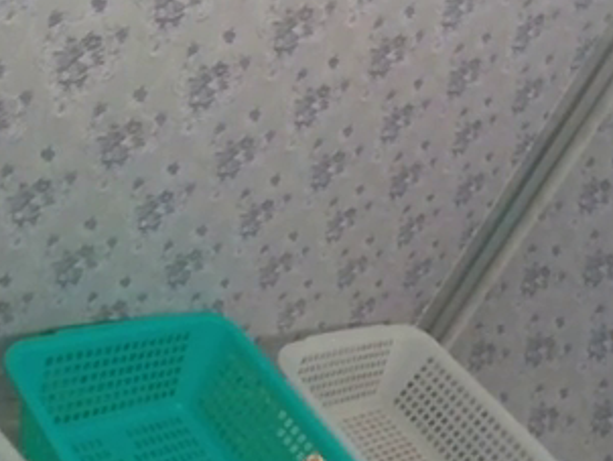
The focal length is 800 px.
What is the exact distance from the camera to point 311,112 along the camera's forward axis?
75.0 centimetres

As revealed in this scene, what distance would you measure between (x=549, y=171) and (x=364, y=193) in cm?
26.0

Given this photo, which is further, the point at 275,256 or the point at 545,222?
the point at 545,222

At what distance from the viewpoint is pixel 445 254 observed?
102.3cm

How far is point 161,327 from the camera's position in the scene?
792 millimetres

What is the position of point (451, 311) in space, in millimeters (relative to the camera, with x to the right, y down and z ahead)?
(195, 109, 1074)

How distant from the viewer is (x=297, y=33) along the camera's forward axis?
2.246ft

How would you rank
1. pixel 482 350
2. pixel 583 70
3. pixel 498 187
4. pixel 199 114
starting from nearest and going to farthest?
pixel 199 114 < pixel 583 70 < pixel 498 187 < pixel 482 350

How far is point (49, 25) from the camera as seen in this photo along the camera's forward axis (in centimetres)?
56.4

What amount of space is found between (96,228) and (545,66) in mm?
523

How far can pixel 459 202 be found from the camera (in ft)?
3.173

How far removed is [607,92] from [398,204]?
0.911 feet

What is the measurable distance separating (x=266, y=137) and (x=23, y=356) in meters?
0.290

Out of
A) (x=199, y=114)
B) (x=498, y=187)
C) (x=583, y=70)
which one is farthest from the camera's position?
(x=498, y=187)

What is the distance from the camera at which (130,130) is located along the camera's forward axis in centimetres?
65.6

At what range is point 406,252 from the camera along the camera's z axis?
97.8cm

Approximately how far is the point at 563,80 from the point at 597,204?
152mm

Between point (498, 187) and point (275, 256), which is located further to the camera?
point (498, 187)

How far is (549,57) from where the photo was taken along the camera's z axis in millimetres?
887

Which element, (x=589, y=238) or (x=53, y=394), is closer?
(x=53, y=394)

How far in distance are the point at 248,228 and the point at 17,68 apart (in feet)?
0.982

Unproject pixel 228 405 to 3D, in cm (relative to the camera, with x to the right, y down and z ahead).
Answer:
(-8.1, 18.2, 83.0)

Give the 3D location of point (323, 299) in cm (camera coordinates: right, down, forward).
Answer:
(2.0, 8.1, 94.5)
